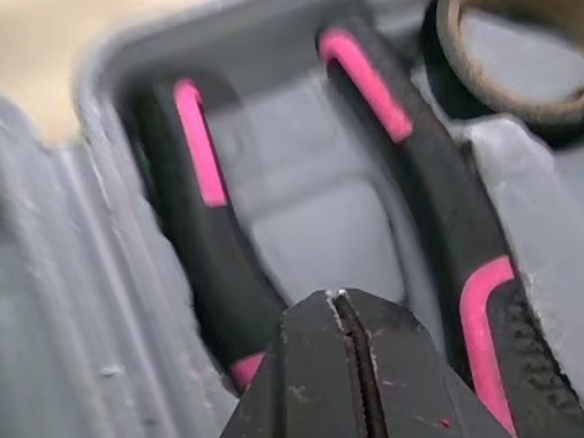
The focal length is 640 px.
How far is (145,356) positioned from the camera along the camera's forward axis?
0.333 feet

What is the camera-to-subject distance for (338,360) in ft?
0.244

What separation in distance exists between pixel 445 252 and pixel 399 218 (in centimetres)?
1.6

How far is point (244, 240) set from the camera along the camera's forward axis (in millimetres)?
114

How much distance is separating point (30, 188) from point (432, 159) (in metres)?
0.071

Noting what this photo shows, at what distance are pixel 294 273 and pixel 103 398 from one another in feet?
0.136

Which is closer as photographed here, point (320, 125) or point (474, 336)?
point (474, 336)

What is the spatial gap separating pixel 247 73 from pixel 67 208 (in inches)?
1.82

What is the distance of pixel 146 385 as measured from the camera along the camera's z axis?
9.9cm

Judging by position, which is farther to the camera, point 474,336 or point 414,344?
point 474,336

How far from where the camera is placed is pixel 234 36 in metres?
0.127

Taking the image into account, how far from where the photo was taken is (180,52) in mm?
126

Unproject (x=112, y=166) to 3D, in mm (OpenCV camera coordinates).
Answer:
(-33, -10, 118)

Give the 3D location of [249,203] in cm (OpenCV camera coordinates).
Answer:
(-0.9, -0.3, 12.6)

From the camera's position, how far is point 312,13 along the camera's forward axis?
13.0cm

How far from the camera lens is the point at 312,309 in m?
0.091

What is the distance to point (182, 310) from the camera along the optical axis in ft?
0.353

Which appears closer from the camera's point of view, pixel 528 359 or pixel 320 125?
pixel 528 359

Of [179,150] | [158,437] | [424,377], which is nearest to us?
[424,377]

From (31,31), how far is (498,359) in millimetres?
122

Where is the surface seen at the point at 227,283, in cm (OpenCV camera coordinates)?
(-1.1, 1.1, 10.6)

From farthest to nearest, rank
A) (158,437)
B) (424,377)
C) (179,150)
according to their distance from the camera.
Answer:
(179,150) → (158,437) → (424,377)

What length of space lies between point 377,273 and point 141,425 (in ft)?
0.167
